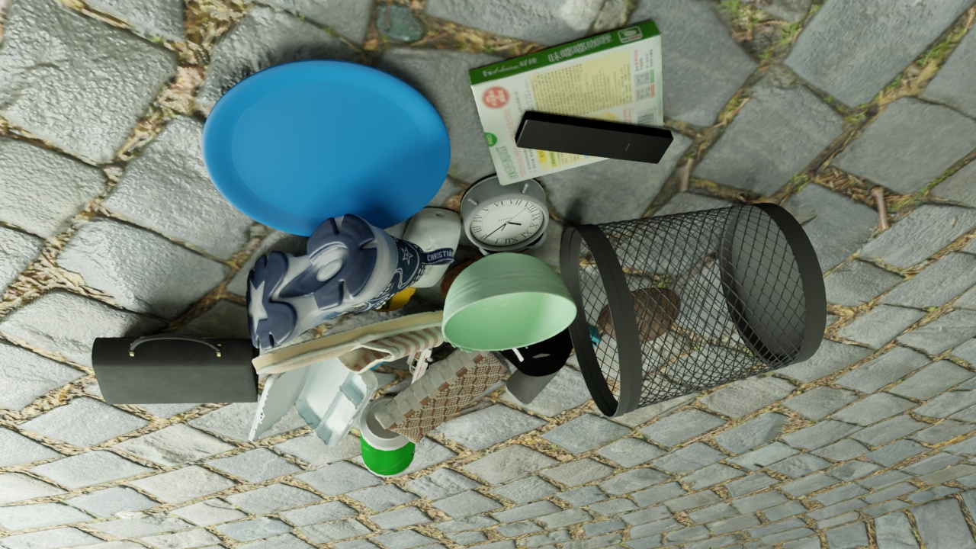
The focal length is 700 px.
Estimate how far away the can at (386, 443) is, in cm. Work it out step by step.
Edges: (387, 397), (387, 476)
Real size across the line of sight ~ 12.6 cm
Size in pixels = 476 - 397 = 79 px
Depth = focal length * real size / size in pixels = 700 * 12.6 / 79 = 111.6 cm
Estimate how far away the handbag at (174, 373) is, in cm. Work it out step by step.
Edges: (93, 369), (254, 369)
Real size across the line of sight ~ 18.6 cm
Size in pixels = 254 - 93 = 161 px
Depth = focal length * real size / size in pixels = 700 * 18.6 / 161 = 80.9 cm
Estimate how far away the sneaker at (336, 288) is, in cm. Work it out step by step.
Edges: (249, 326), (455, 244)
Real size across the line of sight ~ 24.4 cm
Size in pixels = sqrt((455 - 249)**2 + (326 - 244)**2) = 222 px
Depth = focal length * real size / size in pixels = 700 * 24.4 / 222 = 76.9 cm
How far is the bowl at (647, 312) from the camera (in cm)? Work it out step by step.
Edges: (602, 334), (677, 295)
Real size across the line of sight ~ 11.9 cm
Size in pixels = sqrt((677 - 602)**2 + (334 - 295)**2) = 85 px
Depth = focal length * real size / size in pixels = 700 * 11.9 / 85 = 98.0 cm
